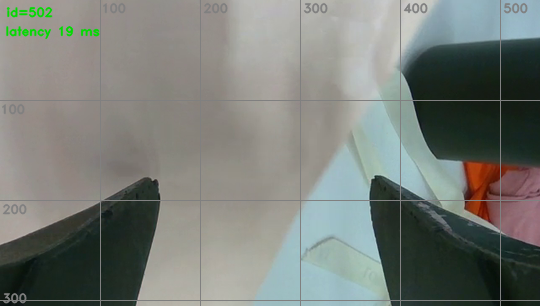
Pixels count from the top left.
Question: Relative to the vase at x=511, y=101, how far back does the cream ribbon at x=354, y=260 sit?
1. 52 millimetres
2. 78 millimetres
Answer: 1

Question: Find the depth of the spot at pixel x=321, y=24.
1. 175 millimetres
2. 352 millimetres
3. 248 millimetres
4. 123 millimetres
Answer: 3

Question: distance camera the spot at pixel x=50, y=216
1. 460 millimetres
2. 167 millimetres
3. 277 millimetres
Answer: 2

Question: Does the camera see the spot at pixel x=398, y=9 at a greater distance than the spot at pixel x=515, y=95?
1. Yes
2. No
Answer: 1

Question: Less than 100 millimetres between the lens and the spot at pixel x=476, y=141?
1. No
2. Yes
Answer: 1

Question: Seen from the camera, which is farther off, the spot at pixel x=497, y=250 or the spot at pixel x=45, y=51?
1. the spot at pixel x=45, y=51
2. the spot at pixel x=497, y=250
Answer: 1

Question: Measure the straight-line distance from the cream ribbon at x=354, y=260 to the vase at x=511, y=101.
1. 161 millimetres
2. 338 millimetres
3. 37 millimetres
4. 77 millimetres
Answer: 1

